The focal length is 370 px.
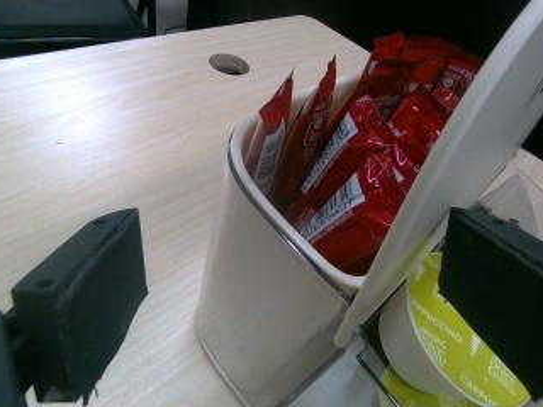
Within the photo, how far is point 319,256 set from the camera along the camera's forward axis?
4.04 inches

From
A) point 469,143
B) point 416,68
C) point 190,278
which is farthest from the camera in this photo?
point 190,278

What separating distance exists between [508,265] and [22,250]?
9.74 inches

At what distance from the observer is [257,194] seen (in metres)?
0.112

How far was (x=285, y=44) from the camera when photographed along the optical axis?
20.13 inches

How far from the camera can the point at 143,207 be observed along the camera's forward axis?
26.5 centimetres

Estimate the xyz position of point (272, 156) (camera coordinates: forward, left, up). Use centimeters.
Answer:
(12.3, 0.0, 1.6)

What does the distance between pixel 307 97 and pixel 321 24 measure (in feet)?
1.735

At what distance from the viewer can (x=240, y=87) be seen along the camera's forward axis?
40.7 cm

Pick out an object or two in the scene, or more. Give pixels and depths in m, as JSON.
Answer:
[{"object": "white container", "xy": [260, 287], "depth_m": 0.130}]

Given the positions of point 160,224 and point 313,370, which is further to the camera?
point 160,224

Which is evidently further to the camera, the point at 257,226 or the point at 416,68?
the point at 416,68

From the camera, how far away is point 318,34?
56.5 cm

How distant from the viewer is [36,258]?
0.714 ft

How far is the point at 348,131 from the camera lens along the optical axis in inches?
5.11

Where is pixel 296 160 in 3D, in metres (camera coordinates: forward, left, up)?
(0.144, -0.009, 0.017)

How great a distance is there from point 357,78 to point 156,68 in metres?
0.290

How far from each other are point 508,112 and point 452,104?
3.87 inches
